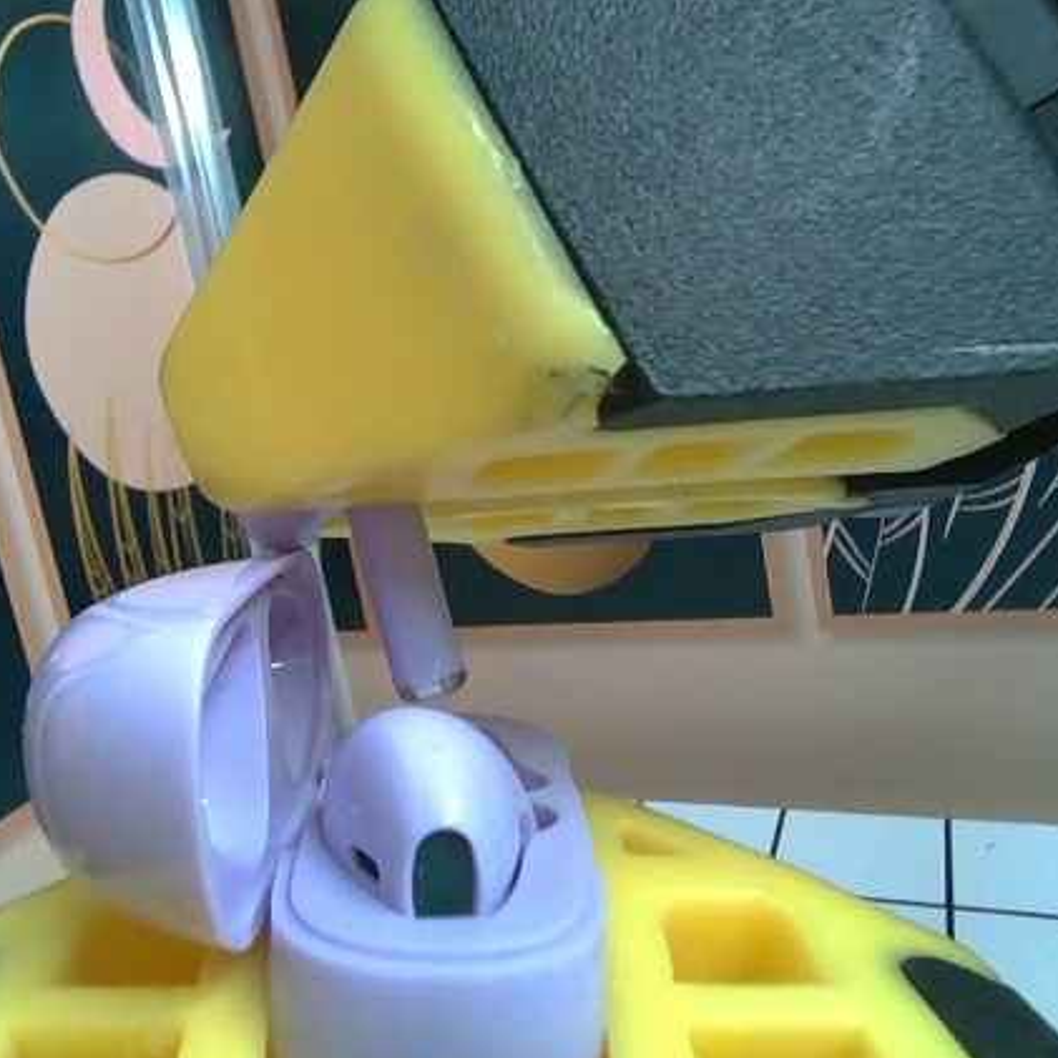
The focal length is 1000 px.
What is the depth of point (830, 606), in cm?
70.6
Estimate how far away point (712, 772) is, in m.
0.77
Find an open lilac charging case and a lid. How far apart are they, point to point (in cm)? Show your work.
Open lilac charging case: at (433, 943), depth ~ 6.4 cm
Lid: at (169, 742), depth ~ 6.8 cm
Difference in the image plane ~ 2.2 cm
Depth difference = 6.8 - 6.4 = 0.4 cm
Straight-line distance = sqrt(difference in the image plane**2 + depth difference**2) = sqrt(2.2**2 + 0.4**2) = 2.2 cm
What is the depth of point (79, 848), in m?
0.07
